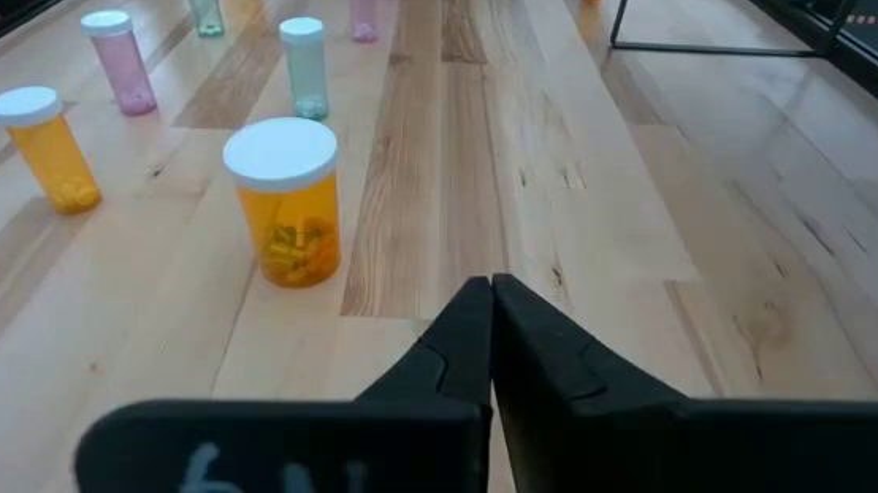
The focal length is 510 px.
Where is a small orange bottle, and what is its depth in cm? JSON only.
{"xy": [282, 151], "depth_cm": 20.6}
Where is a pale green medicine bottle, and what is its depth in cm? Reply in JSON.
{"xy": [300, 27], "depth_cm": 31.1}
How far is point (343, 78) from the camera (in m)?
0.396
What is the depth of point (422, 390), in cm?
6.0
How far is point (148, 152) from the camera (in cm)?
31.0
